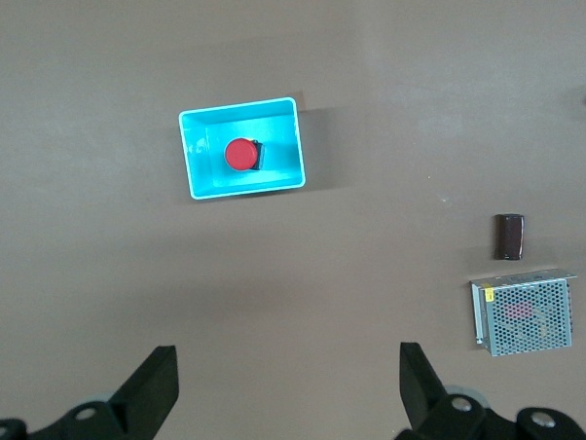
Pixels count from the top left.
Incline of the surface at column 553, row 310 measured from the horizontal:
1 deg
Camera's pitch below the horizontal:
80 deg
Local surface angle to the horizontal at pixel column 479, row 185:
0 deg
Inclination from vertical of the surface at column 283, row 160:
89 deg
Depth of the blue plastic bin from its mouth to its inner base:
6.9 centimetres
